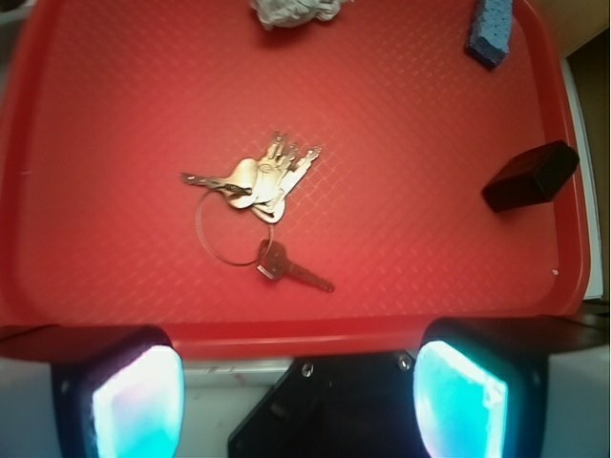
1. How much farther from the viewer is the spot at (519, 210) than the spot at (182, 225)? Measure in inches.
1.4 inches
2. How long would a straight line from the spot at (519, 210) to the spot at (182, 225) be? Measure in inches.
9.7 inches
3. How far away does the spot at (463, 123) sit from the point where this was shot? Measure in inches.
9.1 inches
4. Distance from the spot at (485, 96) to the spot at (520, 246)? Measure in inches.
4.7 inches
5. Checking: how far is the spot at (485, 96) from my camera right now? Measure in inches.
9.3 inches
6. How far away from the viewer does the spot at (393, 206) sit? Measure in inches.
8.5 inches
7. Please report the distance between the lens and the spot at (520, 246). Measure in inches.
9.0 inches
